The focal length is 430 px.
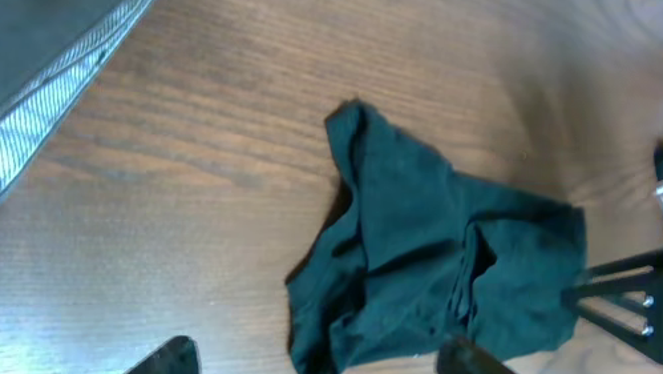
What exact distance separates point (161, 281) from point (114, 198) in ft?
0.201

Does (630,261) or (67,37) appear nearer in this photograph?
(67,37)

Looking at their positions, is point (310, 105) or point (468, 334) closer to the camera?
point (310, 105)

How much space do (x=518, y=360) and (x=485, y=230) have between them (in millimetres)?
171

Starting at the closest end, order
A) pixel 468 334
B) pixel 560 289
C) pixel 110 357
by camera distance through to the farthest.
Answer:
1. pixel 110 357
2. pixel 468 334
3. pixel 560 289

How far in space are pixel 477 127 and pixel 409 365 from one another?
24.2cm

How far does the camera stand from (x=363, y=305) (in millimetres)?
328

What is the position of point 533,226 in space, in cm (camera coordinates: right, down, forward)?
(21.2, 4.2, 45.6)

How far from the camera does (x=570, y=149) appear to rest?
0.528 meters

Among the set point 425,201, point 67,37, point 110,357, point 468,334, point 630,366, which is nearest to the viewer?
point 67,37

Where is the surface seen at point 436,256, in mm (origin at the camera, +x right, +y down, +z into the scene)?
(88, 58, 362)

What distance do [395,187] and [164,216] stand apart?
0.183 metres

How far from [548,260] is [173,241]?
372mm

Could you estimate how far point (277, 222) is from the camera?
32.6 cm

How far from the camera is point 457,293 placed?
0.394 metres

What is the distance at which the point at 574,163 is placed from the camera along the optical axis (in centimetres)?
53.3

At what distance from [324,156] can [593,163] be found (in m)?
0.394

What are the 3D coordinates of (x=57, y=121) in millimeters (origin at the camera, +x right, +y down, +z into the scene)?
(-142, -34, 219)

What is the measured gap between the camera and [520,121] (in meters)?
0.479

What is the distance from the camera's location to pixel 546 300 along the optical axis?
46.0 centimetres

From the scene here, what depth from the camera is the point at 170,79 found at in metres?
0.288

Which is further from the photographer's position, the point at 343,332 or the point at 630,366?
the point at 630,366

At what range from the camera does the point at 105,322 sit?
263 millimetres
